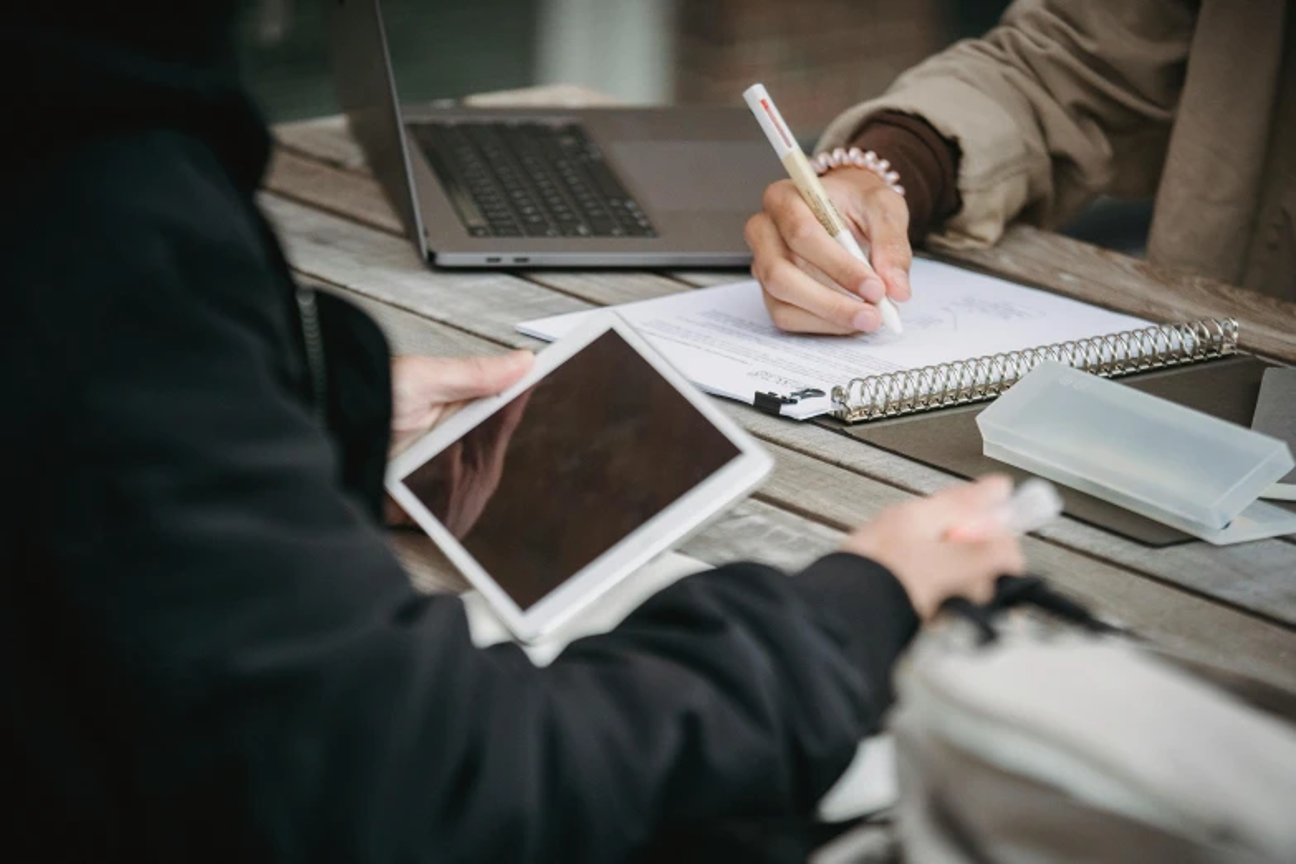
Operator: What's the difference between how far the white pen located at (810, 187) is and how far the white tablet located at (573, 474) is from the camera?
Robot: 21.4 cm
Operator: Tell me whether the spiral notebook is closer to the camera than the surface at (124, 379). (yes/no)
Robot: no
Operator: Checking: how far is the white pen located at (810, 187) from the white tablet located at (573, 474)?
Robot: 27.9 cm
